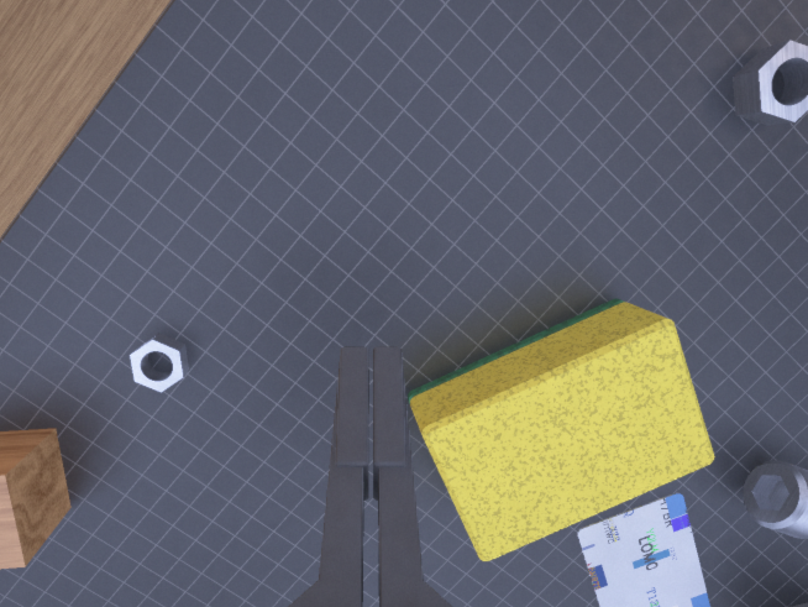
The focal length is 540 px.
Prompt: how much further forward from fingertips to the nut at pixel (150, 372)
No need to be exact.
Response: 48 millimeters

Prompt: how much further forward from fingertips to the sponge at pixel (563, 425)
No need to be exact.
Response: 24 millimeters

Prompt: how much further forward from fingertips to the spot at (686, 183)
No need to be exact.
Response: 110 millimeters

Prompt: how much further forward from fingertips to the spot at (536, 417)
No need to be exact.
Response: 26 millimeters

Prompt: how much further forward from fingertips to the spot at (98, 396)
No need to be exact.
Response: 44 millimeters

